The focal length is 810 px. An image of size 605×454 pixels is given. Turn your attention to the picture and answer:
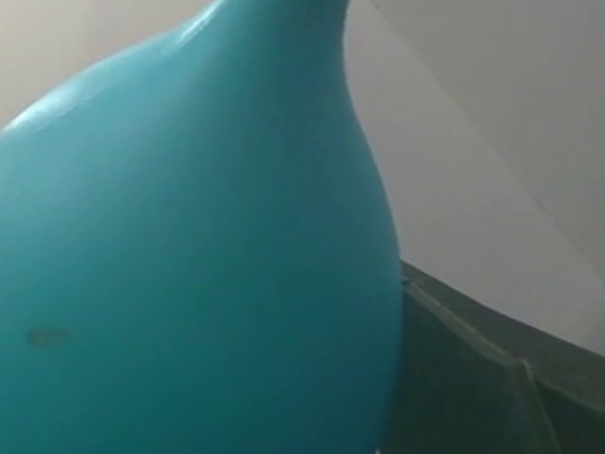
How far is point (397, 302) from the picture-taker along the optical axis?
0.117 m

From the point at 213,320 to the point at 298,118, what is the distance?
0.083ft

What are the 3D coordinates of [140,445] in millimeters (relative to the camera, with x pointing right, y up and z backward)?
(-19, -25, -94)

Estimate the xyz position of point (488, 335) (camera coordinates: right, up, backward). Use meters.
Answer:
(0.021, -0.012, -0.102)

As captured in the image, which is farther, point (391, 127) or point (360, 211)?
point (391, 127)

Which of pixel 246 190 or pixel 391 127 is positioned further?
pixel 391 127

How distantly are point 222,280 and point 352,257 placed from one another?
0.019 meters

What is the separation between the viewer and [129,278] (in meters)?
0.091

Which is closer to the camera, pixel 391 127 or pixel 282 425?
pixel 282 425

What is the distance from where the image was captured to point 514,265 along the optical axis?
1110 millimetres

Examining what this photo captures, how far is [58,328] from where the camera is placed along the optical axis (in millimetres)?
92

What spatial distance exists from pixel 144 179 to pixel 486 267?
103.5cm

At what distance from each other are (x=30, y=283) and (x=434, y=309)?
51 millimetres

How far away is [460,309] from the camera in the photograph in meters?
0.111

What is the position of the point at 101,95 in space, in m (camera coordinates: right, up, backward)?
(-0.025, 0.016, -0.097)

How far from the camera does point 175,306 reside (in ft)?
0.303

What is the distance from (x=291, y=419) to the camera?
4.03 inches

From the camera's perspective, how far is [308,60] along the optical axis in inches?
3.63

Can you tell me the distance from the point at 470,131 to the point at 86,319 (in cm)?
103.0

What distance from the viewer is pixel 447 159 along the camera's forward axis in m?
1.075
